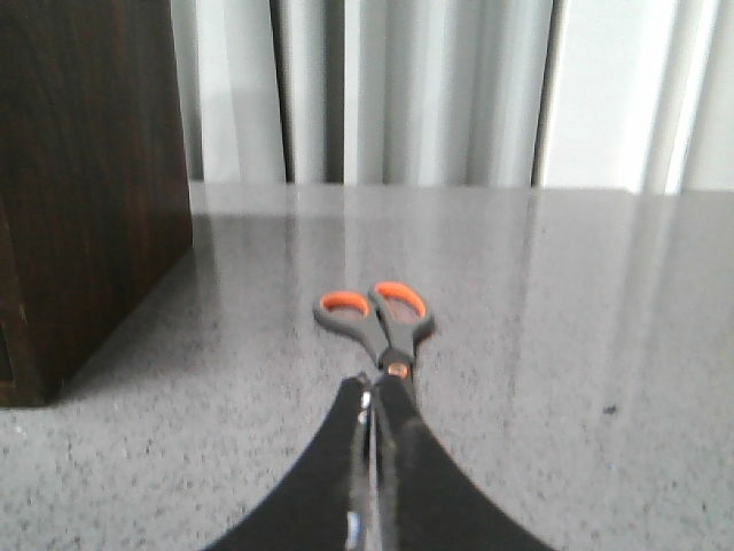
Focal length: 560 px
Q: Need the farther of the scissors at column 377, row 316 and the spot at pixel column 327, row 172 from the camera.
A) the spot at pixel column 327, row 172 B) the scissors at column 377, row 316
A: A)
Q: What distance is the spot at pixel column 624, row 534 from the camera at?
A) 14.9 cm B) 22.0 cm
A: B)
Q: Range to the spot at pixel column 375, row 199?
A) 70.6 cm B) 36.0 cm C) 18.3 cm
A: A)
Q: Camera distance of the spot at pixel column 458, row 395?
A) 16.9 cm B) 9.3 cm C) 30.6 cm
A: C)
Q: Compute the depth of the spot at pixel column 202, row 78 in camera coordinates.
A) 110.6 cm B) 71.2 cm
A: B)
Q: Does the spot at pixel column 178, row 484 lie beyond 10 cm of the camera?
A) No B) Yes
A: B)
